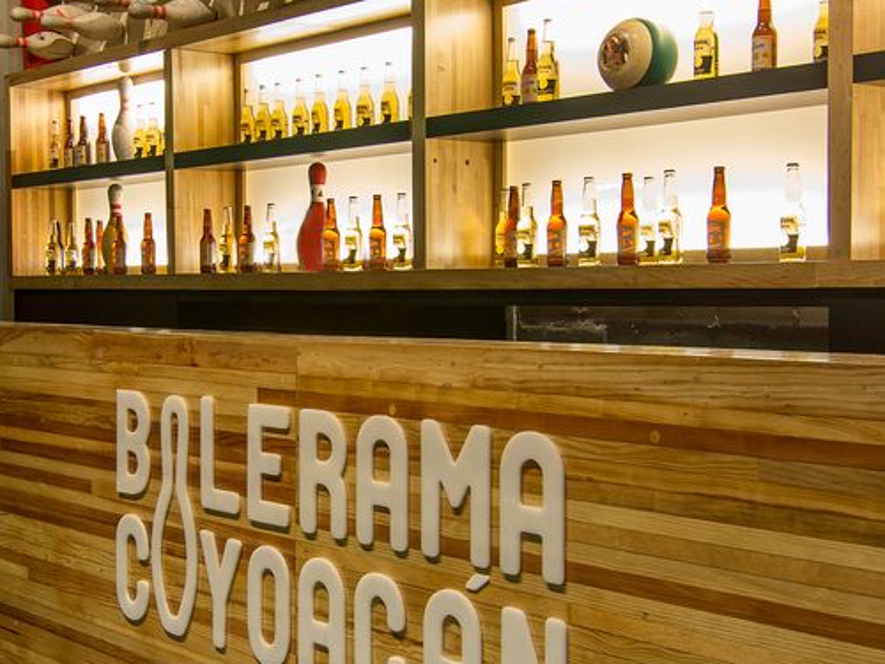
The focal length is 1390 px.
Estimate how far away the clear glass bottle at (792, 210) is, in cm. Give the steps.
Opposite edges: (793, 161), (792, 259)
Actual size ≈ 23.4 cm
Size in pixels = √((793 - 792)² + (259 - 161)²) = 98 px
Depth = focal length × actual size / size in pixels = 1390 × 23.4 / 98 = 331.9 cm
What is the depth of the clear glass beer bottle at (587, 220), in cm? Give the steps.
Opposite edges: (588, 175), (588, 264)
Actual size ≈ 23.0 cm
Size in pixels = 264 - 175 = 89 px
Depth = focal length × actual size / size in pixels = 1390 × 23.0 / 89 = 359.2 cm
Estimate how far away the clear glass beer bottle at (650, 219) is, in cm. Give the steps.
Opposite edges: (647, 176), (650, 261)
Actual size ≈ 23.0 cm
Size in pixels = √((650 - 647)² + (261 - 176)²) = 85 px
Depth = focal length × actual size / size in pixels = 1390 × 23.0 / 85 = 376.1 cm
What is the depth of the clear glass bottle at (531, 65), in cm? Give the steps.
Opposite edges: (530, 27), (530, 103)
Actual size ≈ 21.4 cm
Size in pixels = 103 - 27 = 76 px
Depth = focal length × actual size / size in pixels = 1390 × 21.4 / 76 = 391.4 cm
